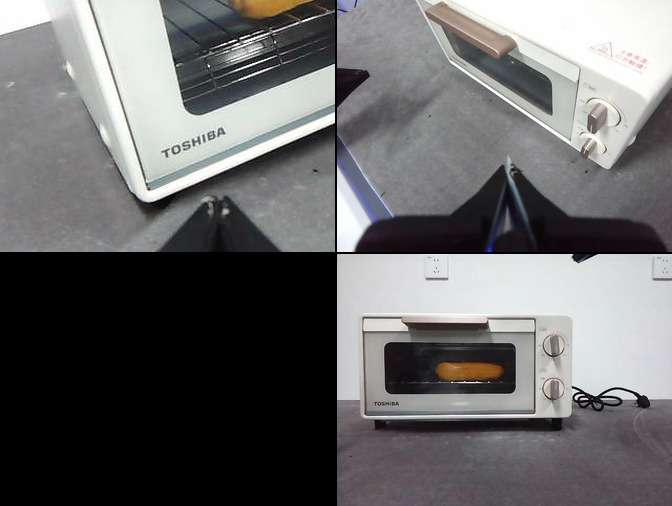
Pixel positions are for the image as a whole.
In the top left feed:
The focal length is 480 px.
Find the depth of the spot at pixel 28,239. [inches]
12.9 inches.

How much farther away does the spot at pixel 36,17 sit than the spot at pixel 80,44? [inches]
18.4 inches.

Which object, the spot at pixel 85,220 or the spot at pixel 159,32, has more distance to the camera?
The spot at pixel 85,220.

